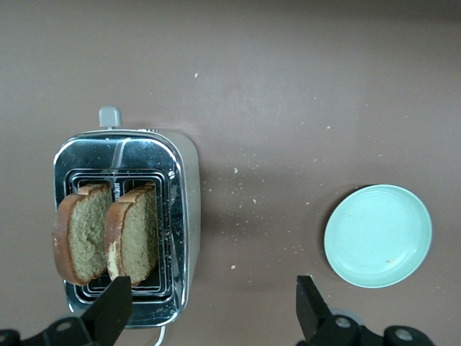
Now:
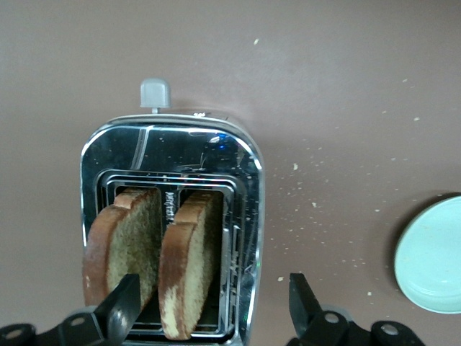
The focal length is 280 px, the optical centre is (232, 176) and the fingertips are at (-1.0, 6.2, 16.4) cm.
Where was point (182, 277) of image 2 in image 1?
[120, 235]
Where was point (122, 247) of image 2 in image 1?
[81, 221]
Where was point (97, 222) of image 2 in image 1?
[62, 202]
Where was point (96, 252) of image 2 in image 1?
[61, 222]
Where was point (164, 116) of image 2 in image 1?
[111, 130]
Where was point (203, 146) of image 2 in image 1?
[137, 149]
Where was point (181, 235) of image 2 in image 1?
[120, 208]
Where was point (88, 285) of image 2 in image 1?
[55, 244]
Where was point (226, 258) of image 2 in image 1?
[160, 230]
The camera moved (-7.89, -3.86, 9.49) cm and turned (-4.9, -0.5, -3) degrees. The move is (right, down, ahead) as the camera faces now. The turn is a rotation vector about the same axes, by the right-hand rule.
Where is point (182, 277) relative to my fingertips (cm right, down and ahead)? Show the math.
Match in image 1: (120, 235)
Lens distortion: small
Corrected for the turn = (120, 235) rotated by (4.9, 0.5, 3) degrees = (122, 204)
Shift in y = 204 − 277 = -73 px
Pixels from centre = 204 − 176 = 28 px
Depth = (focal length × move down − pixels from centre × move ahead) ÷ shift = (280 × (-3.86) − 28 × 9.49) ÷ (-73) = (-1080.8 − 265.72) ÷ (-73) = -1346.52 ÷ (-73) = 18.4 cm
Right of the camera = (x − centre x) × depth ÷ focal length = (182 − 232) × 18.4 ÷ 280 = -3.3 cm
Down from the camera = (y − centre y) × depth ÷ focal length = (277 − 176) × 18.4 ÷ 280 = 6.6 cm
From the fingertips = (right, down, depth) − fingertips = (-3.3, 6.6, 18.4) − (-1.0, 6.2, 16.4) = (-2.3, 0.4, 2.0) cm
Between the fingers? no
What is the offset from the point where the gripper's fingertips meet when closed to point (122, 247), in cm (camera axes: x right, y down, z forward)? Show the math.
Match in image 1: (81, 221)
Lens distortion: small
Corrected for the turn = (81, 221) rotated by (4.9, 0.5, 3) degrees = (84, 189)
Shift in y = 189 − 247 = -58 px
Pixels from centre = 189 − 176 = 13 px
Depth = (focal length × move down − pixels from centre × move ahead) ÷ shift = (280 × (-3.86) − 13 × 9.49) ÷ (-58) = (-1080.8 − 123.37) ÷ (-58) = -1204.17 ÷ (-58) = 20.8 cm
Right of the camera = (x − centre x) × depth ÷ focal length = (122 − 232) × 20.8 ÷ 280 = -8.2 cm
Down from the camera = (y − centre y) × depth ÷ focal length = (247 − 176) × 20.8 ÷ 280 = 5.3 cm
From the fingertips = (right, down, depth) − fingertips = (-8.2, 5.3, 20.8) − (-1.0, 6.2, 16.4) = (-7.2, -0.9, 4.4) cm
Between the fingers? no
